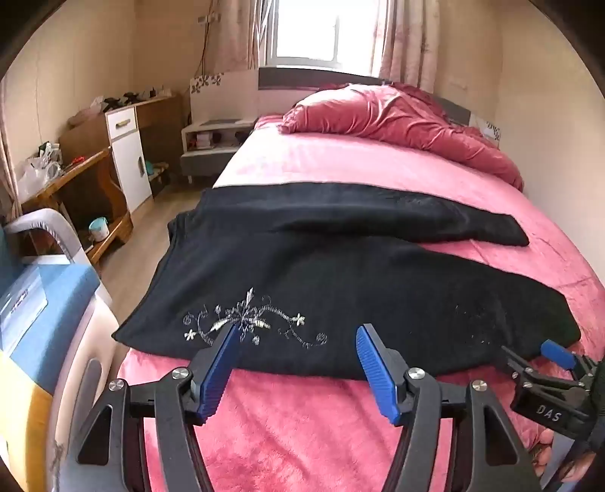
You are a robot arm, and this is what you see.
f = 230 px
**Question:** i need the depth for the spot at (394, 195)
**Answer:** about 0.459m

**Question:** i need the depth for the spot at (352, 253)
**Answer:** about 0.326m

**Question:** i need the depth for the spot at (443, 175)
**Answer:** about 0.686m

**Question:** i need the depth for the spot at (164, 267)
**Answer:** about 0.310m

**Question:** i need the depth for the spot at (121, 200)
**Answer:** about 1.080m

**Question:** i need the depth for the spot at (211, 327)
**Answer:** about 0.240m

